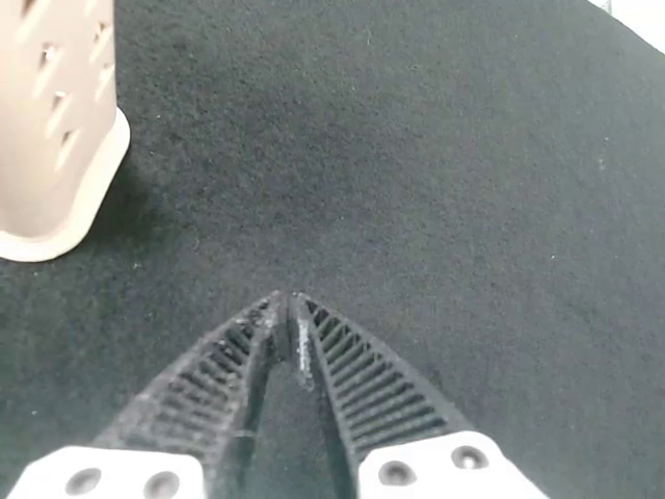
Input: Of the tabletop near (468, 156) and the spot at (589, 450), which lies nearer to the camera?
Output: spot at (589, 450)
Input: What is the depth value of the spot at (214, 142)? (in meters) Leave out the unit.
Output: 0.235
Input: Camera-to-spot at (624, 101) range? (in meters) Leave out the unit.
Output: 0.369
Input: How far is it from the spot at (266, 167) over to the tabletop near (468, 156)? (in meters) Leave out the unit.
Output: 0.127
